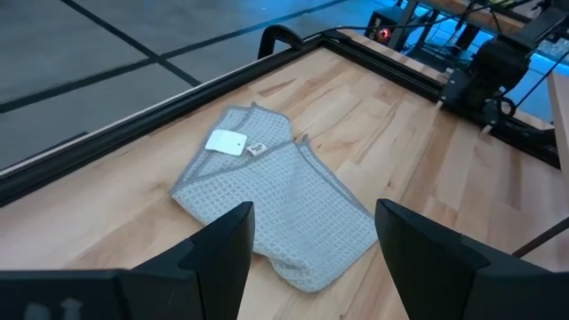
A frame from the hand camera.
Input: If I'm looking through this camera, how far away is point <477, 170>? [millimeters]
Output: It's about 503 millimeters away.
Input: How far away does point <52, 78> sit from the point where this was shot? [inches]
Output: 67.0 inches.
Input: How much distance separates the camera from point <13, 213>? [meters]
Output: About 0.276 meters from the camera.
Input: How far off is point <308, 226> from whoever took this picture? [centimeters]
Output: Roughly 33.1 centimeters.
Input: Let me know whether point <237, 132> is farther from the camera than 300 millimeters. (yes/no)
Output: yes
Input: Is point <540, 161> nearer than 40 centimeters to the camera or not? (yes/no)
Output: no
